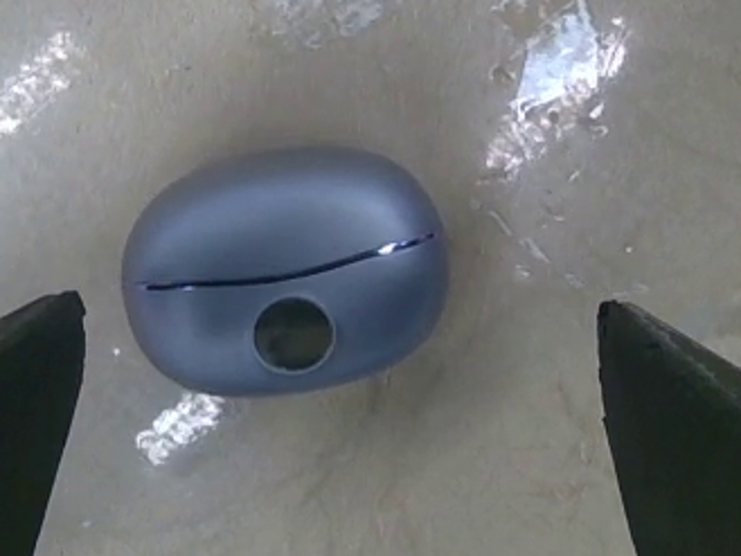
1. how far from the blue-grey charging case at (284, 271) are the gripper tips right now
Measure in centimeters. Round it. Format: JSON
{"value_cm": 2}
